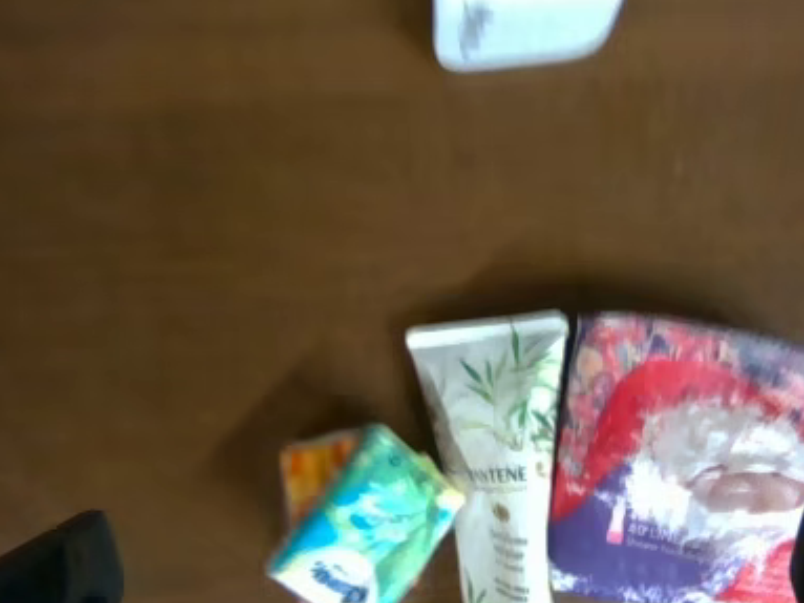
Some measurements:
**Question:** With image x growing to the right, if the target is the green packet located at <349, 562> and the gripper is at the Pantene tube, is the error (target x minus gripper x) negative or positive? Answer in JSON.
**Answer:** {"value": "negative"}

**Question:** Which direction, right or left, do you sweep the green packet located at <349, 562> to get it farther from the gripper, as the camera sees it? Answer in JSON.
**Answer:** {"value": "left"}

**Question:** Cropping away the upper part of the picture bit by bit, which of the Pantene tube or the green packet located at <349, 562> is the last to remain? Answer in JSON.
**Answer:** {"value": "the green packet"}

